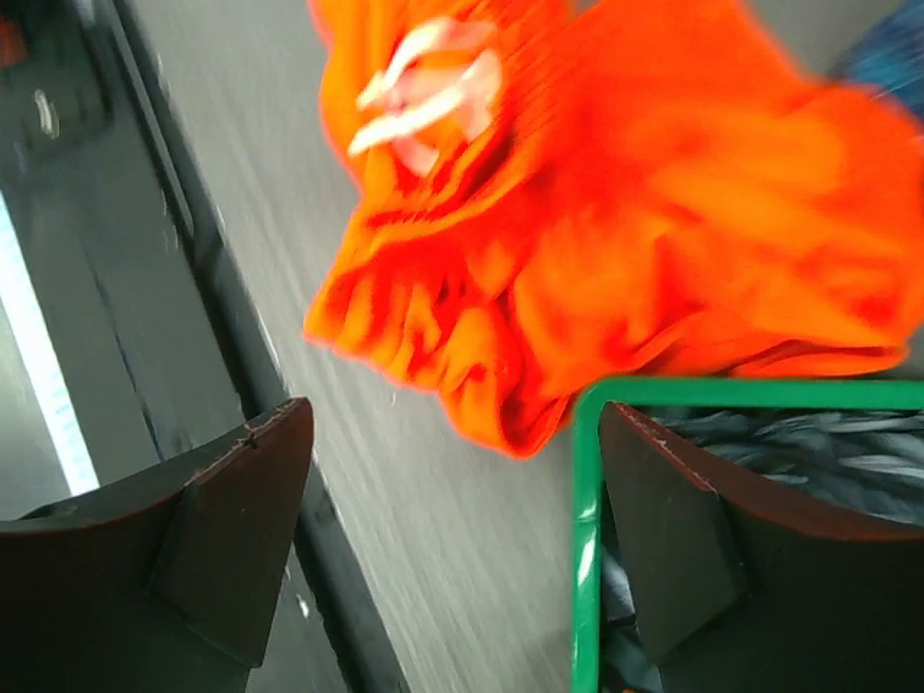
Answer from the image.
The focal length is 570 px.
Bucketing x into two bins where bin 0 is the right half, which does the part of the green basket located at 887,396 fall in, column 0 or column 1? column 0
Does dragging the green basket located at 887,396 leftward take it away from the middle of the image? no
